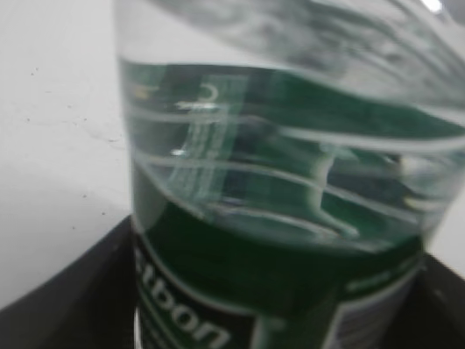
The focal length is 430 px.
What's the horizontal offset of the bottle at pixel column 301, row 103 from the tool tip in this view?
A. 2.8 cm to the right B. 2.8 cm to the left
A
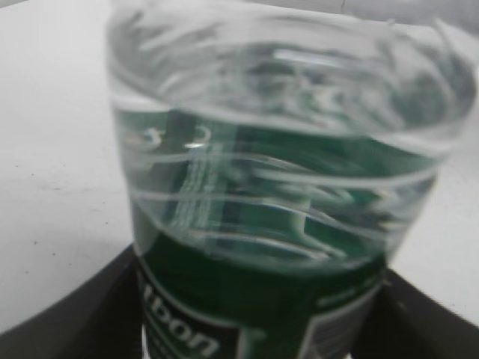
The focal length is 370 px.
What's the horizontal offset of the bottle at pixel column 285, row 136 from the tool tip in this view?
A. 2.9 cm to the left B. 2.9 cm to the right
B
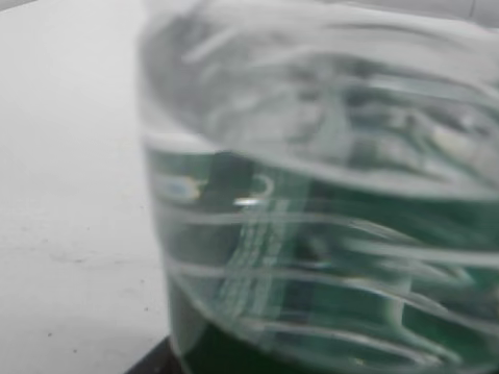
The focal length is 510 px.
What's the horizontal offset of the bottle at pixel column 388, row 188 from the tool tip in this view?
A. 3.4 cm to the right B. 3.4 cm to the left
A
